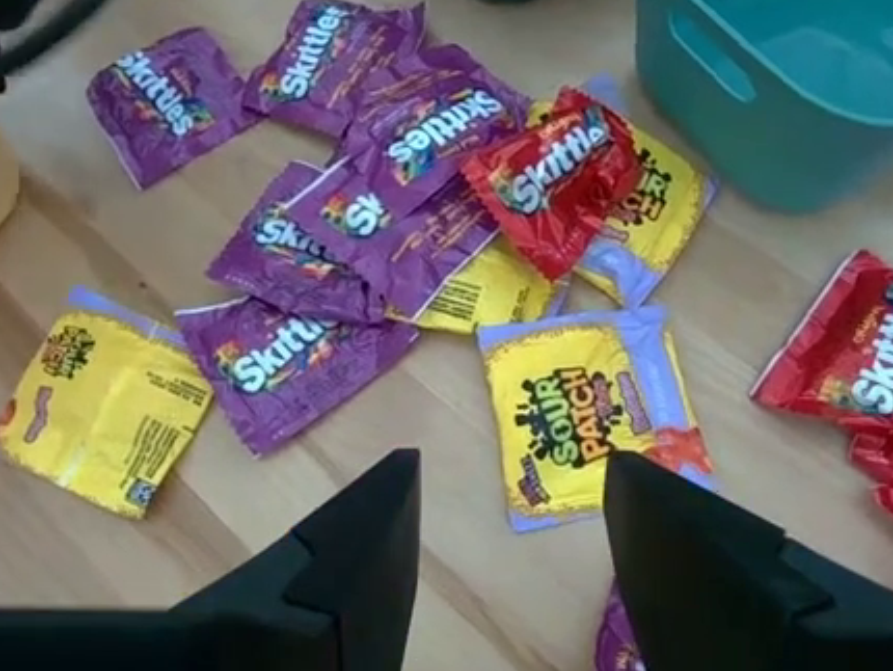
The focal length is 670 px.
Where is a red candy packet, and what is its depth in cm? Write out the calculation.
Position in the image: (555, 175)
Endpoints: (531, 129), (602, 230)
Size in the image = √((602 - 531)² + (230 - 129)²) = 123 px
Physical size ≈ 4.9 cm
Distance = focal length · physical size / size in the image = 670 · 4.9 / 123 = 26.7 cm
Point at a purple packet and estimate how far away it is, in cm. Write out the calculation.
Position in the image: (167, 94)
Endpoints: (109, 138), (229, 67)
Size in the image = √((229 - 109)² + (138 - 67)²) = 139 px
Physical size ≈ 6.9 cm
Distance = focal length · physical size / size in the image = 670 · 6.9 / 139 = 33.3 cm
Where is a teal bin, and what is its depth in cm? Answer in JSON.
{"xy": [813, 71], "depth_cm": 31.5}
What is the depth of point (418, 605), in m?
0.25
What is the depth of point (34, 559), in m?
0.27
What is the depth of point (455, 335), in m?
0.29
